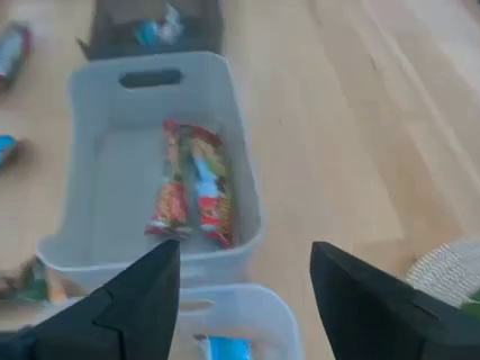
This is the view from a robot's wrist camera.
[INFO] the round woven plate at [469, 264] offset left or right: Right by 182 millimetres
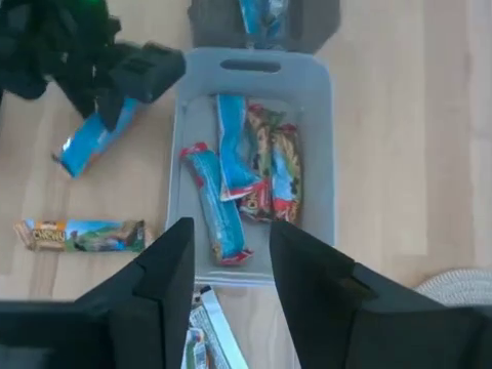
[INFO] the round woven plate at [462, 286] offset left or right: Right by 249 millimetres
